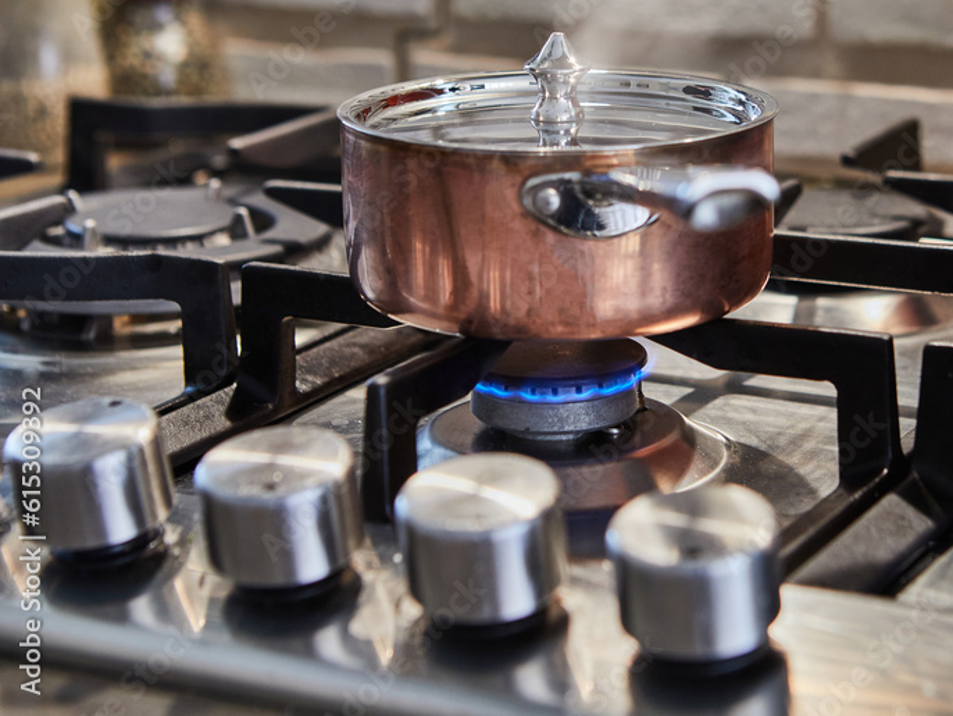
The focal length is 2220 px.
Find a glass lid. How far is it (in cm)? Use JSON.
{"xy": [554, 109], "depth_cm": 71.4}
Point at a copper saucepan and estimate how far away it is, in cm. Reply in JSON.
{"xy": [559, 200], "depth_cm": 63.3}
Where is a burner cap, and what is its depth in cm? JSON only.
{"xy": [153, 217], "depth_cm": 91.1}
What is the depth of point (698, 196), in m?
0.60
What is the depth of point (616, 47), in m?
1.15
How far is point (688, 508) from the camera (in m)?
0.59
